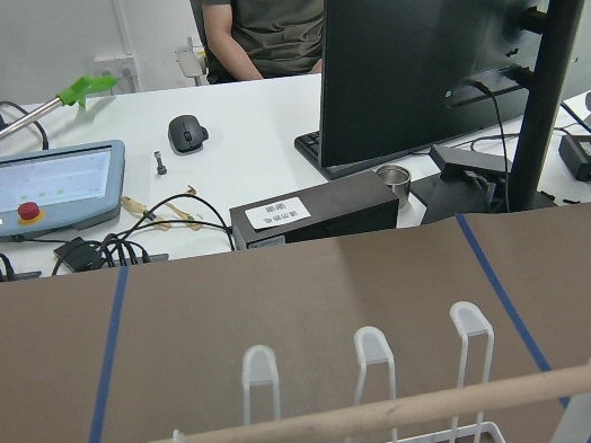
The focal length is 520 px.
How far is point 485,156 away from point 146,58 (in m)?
1.877

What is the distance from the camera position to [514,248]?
58.6 centimetres

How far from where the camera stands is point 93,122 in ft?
3.550

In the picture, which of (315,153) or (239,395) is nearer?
(239,395)

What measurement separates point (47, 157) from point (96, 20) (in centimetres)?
151.7

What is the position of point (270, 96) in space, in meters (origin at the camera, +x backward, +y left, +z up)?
(-1.134, 0.055, 0.273)

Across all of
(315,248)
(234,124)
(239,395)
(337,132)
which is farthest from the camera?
(234,124)

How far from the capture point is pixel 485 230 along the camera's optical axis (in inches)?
24.04

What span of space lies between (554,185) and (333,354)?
0.556m

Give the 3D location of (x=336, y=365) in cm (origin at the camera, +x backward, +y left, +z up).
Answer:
(-48.1, -3.8, -13.3)

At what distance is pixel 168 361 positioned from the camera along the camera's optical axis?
0.494 metres

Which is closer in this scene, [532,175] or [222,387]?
[222,387]

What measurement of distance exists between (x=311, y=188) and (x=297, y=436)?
1.732ft

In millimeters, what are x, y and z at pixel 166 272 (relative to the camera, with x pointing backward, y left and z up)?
(-586, 144, -57)

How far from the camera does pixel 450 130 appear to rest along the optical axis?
2.354 ft

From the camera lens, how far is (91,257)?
0.740 metres

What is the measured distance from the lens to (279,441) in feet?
0.822

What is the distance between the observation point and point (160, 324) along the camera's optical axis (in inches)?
20.85

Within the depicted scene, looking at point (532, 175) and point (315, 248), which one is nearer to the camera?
point (315, 248)

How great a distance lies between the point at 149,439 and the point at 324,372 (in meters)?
0.159

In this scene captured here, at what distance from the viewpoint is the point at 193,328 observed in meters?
0.522

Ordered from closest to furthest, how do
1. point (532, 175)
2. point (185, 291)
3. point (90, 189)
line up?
point (185, 291) < point (532, 175) < point (90, 189)

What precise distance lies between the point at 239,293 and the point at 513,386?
1.109ft
